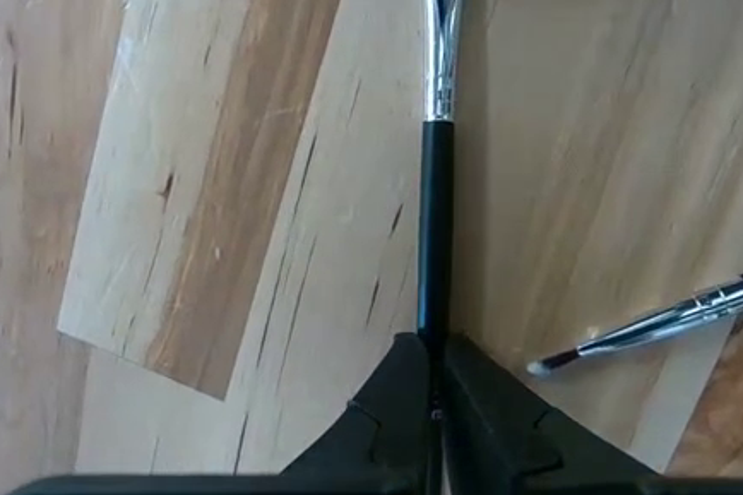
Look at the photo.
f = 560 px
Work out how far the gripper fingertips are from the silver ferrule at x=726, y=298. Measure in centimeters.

5.1 cm

